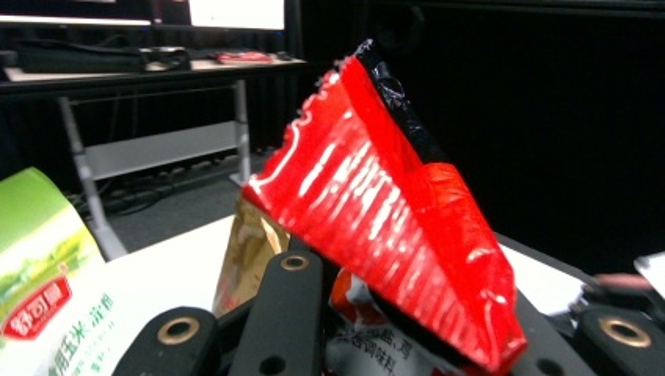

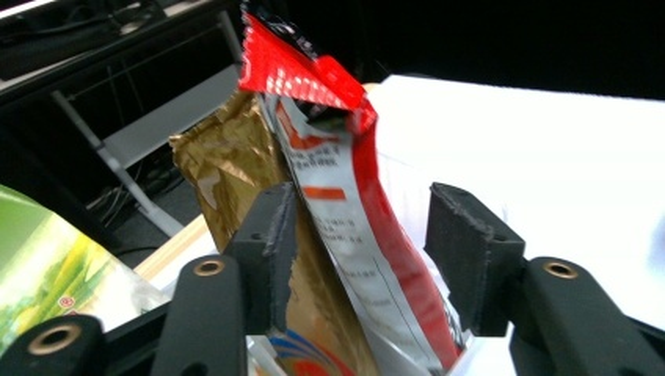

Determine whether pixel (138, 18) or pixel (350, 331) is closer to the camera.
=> pixel (350, 331)
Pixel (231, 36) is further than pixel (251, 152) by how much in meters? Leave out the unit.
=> 1.406
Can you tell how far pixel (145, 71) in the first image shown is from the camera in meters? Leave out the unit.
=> 1.062
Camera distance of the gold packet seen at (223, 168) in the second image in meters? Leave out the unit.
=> 0.163
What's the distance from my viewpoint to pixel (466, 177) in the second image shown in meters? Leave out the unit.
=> 0.339
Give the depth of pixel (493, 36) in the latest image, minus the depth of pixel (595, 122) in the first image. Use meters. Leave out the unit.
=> 0.197
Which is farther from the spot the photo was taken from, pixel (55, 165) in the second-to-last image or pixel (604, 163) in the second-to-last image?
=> pixel (55, 165) in the second-to-last image
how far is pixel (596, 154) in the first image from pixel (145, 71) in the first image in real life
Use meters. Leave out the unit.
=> 1.441
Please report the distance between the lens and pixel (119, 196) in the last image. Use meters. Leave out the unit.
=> 1.680
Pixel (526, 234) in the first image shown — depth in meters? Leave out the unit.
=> 1.295
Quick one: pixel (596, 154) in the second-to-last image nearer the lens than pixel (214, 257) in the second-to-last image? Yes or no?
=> No
